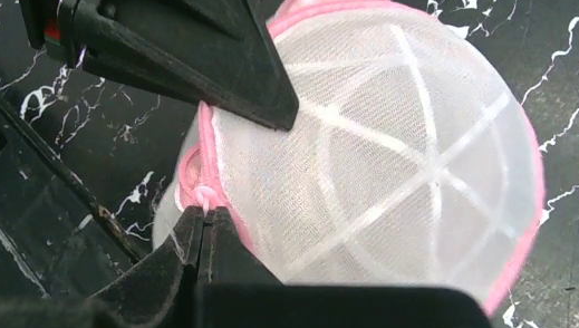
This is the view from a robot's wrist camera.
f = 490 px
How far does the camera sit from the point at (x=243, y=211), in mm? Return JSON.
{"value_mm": 161}

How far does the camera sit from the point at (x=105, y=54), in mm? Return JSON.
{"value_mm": 145}

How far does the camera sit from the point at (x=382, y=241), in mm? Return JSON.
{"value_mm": 175}

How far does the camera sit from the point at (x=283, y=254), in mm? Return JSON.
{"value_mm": 165}

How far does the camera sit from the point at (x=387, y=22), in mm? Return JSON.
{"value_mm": 195}

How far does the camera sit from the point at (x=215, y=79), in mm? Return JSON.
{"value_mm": 158}

